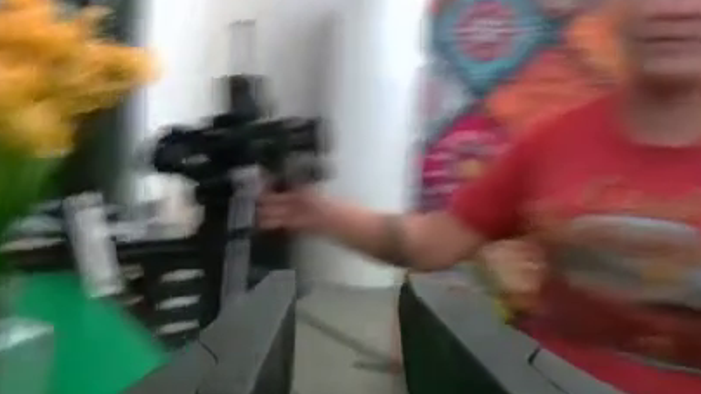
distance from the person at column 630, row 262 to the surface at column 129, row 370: 57.6 cm
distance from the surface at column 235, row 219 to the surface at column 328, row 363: 117.1 cm
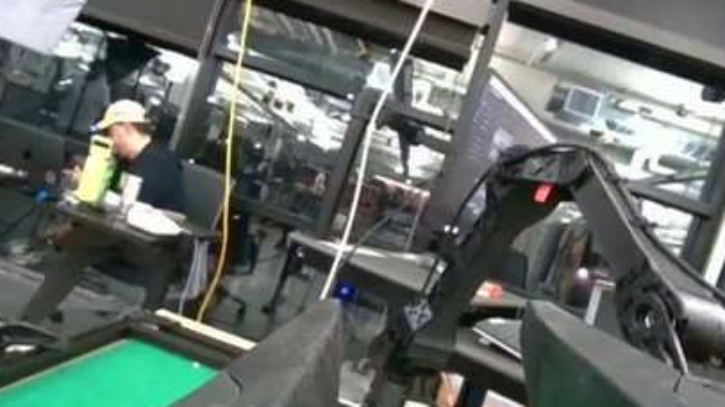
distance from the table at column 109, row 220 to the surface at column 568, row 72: 284.1 cm
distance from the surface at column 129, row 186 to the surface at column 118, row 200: 7.0 cm
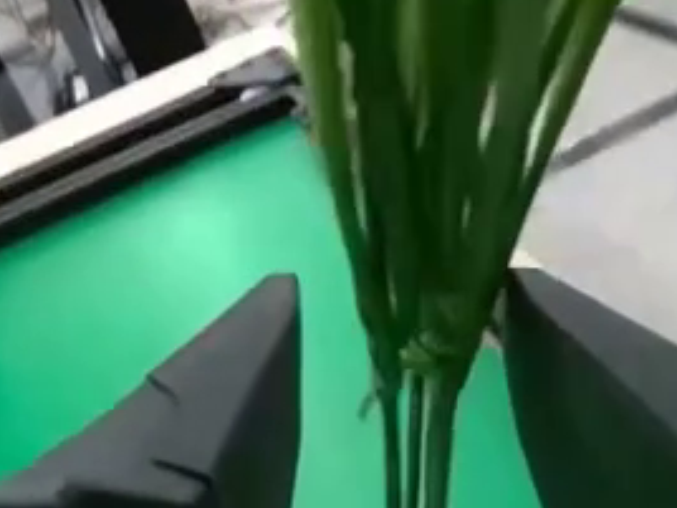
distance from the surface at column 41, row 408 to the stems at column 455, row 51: 35.5 cm
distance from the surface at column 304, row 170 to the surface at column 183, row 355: 41.1 cm
